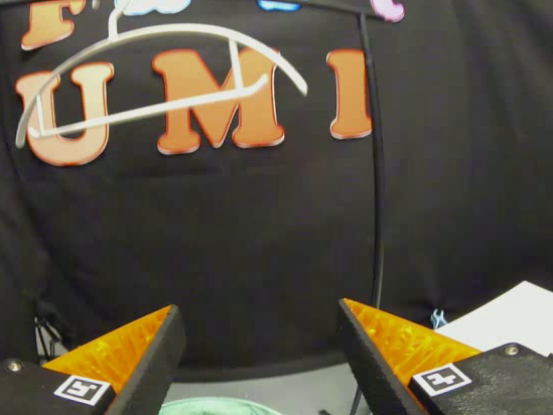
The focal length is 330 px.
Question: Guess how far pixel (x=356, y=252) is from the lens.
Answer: 1.143 m

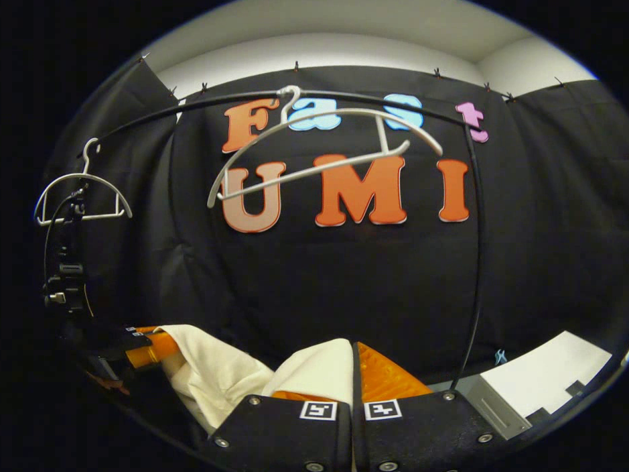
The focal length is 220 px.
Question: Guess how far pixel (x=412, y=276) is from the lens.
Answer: 0.829 m

